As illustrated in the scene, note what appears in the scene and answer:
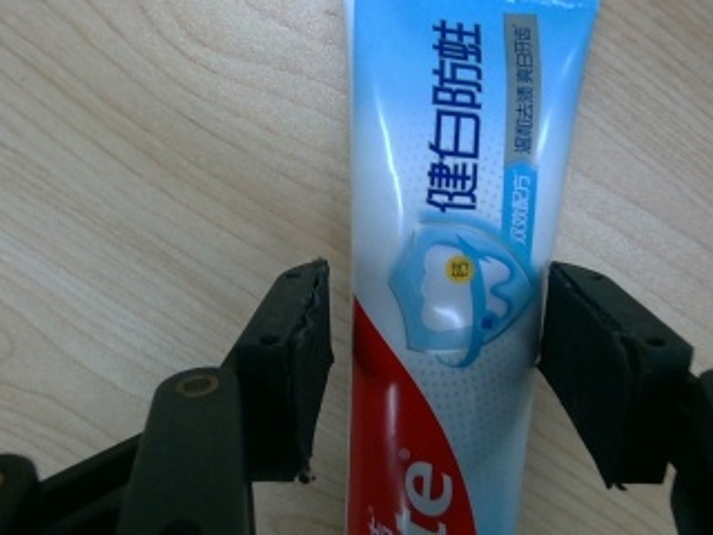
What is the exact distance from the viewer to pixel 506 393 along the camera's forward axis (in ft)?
0.272

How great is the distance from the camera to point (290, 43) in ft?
0.387

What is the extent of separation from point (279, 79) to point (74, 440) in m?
0.109

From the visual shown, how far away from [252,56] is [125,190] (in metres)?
0.046

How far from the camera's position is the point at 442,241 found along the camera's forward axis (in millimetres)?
81

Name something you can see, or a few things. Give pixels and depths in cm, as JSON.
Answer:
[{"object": "toothpaste tube", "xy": [460, 168], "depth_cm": 8.2}]

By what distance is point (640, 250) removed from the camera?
11.6 cm

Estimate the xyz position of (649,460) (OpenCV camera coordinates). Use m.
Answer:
(0.043, 0.028, 0.067)

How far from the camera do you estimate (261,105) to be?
0.395ft

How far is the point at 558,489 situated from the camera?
12.6cm

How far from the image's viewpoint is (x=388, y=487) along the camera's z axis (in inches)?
3.24

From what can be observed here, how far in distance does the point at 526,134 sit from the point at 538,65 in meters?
0.016

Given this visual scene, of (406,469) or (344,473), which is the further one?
(344,473)

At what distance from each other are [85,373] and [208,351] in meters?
0.033

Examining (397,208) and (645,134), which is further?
(645,134)

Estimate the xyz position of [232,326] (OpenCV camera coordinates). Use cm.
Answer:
(-3.1, 1.5, 12.8)

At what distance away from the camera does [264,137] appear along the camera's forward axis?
121mm

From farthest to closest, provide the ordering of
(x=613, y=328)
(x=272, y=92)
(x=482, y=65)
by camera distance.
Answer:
(x=272, y=92), (x=482, y=65), (x=613, y=328)
